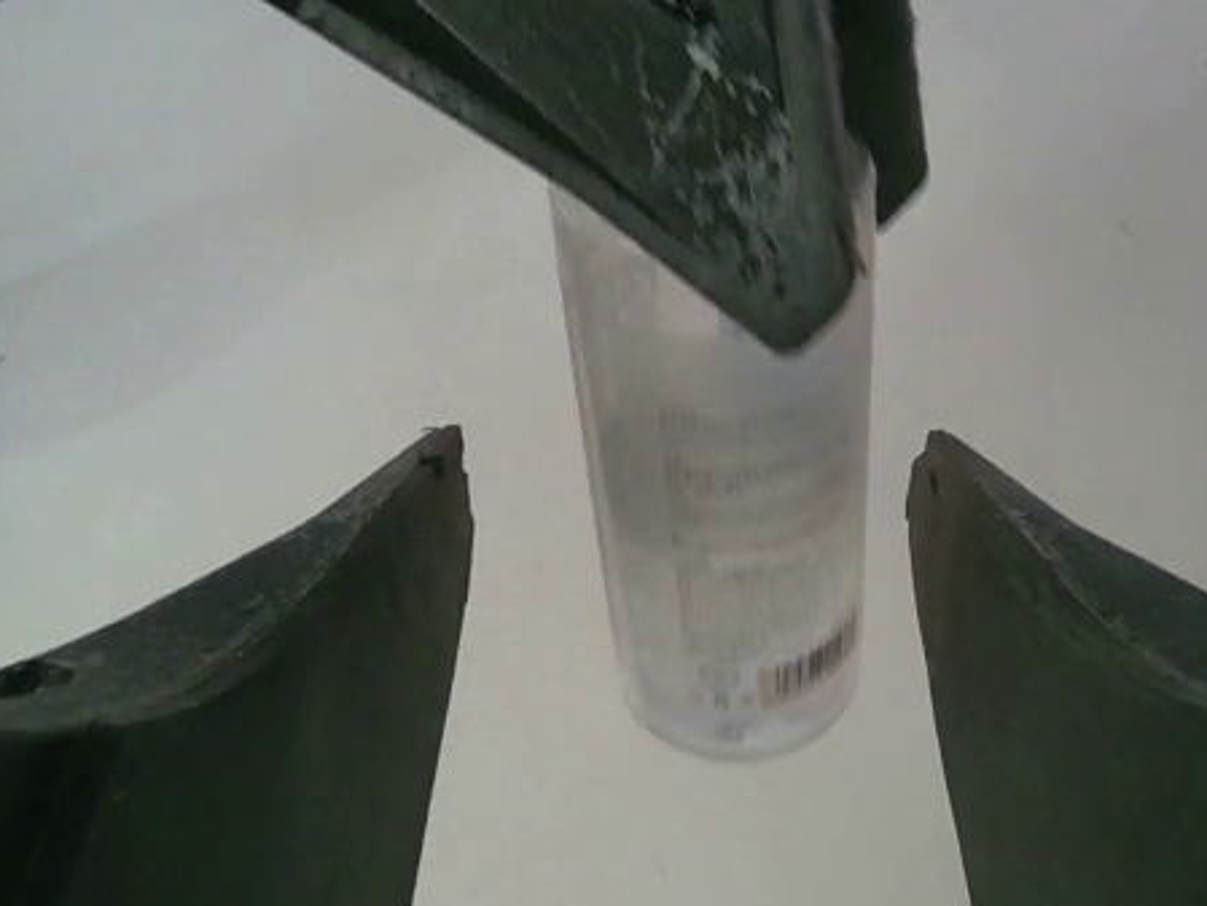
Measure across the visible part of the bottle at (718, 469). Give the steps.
Actual span ≈ 3.8 cm
Opposite edges: (590, 477), (867, 460)
Span in the image = √((867 - 590)² + (477 - 460)²) = 278 px
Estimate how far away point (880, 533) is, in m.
0.47
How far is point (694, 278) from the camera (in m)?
0.12
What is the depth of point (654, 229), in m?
0.12
